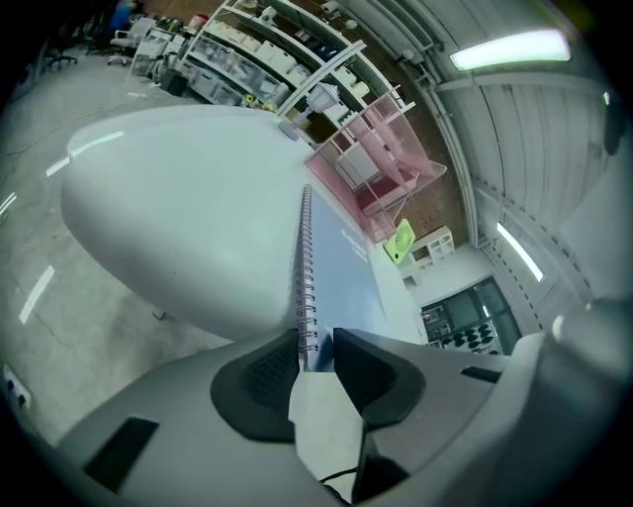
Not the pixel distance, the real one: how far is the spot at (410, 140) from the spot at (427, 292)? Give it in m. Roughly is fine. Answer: Around 4.3 m
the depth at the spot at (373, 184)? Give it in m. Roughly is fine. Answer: Around 0.5 m
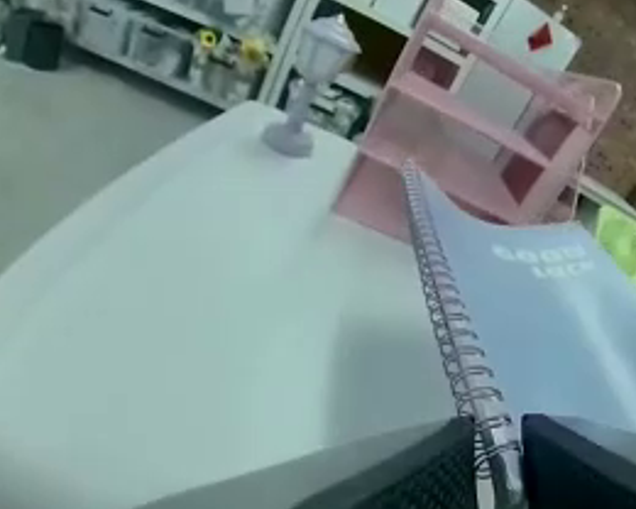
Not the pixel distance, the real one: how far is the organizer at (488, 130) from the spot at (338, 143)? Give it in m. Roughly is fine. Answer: Around 0.3 m
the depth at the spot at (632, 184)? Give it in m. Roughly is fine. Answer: Around 2.4 m
